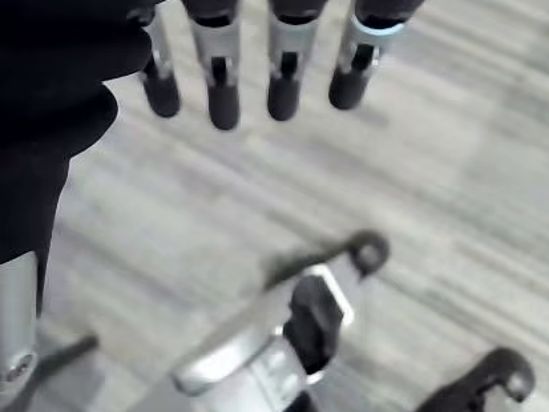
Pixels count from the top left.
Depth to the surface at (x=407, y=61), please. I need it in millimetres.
605 mm

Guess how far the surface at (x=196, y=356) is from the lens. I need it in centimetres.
33.9 cm

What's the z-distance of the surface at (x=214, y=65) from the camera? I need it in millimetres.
130 mm

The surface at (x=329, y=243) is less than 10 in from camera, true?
no

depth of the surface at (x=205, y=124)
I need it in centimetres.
66.0 cm

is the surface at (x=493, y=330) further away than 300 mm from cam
yes

